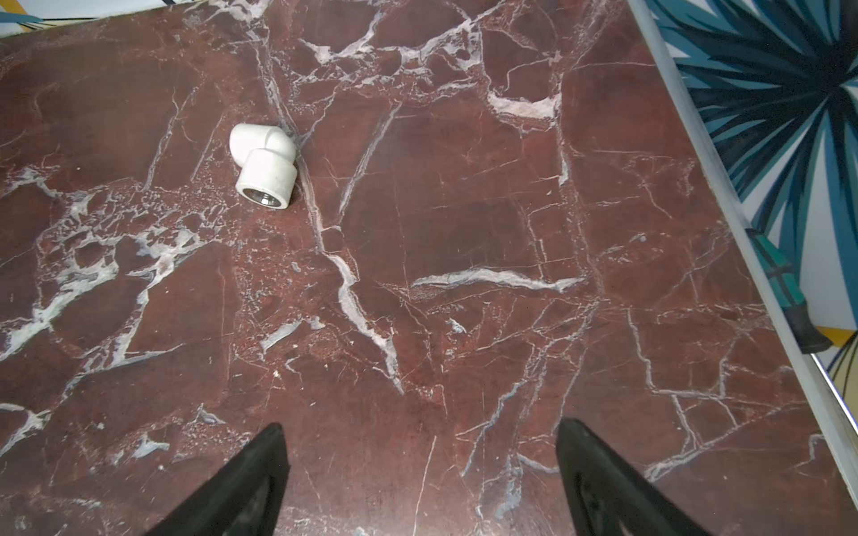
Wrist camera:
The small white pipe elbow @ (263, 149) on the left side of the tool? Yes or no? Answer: yes
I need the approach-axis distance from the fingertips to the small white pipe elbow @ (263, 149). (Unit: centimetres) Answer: 18.0 cm
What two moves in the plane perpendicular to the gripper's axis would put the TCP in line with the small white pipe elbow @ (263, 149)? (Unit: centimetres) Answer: 12.4 cm to the left, 5.8 cm up
